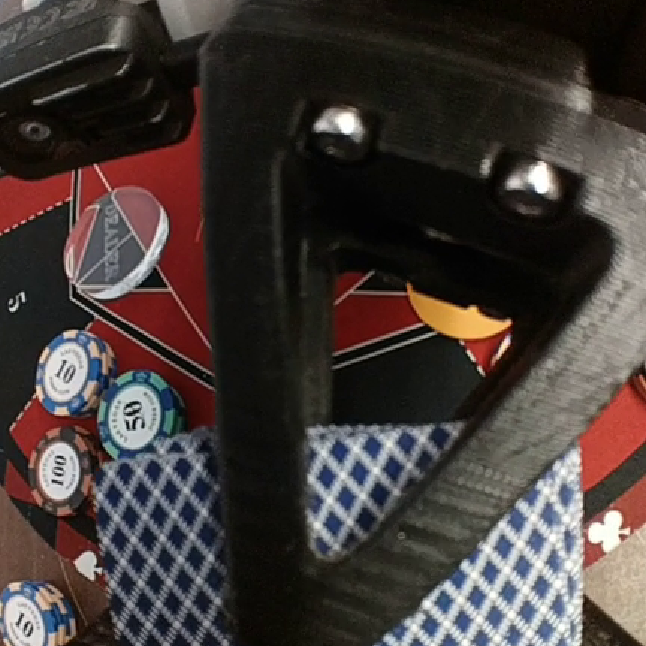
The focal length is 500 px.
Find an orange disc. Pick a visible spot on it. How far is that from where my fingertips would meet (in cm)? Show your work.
Where the fingertips would meet: at (353, 600), depth ≈ 9.3 cm
Orange disc: at (459, 323), depth ≈ 18.7 cm
Ahead = object depth - fingertip depth = 18.7 - 9.3 = 9.4 cm
Right of the fingertips ≈ 4.1 cm
Down from the fingertips ≈ -5.9 cm
Straight-line distance = √(ahead² + right² + down²) = √(9.4² + 4.1² + (-5.9)²) = 11.8 cm
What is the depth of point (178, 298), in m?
0.219
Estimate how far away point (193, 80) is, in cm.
8.5
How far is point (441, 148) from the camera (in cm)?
4.7
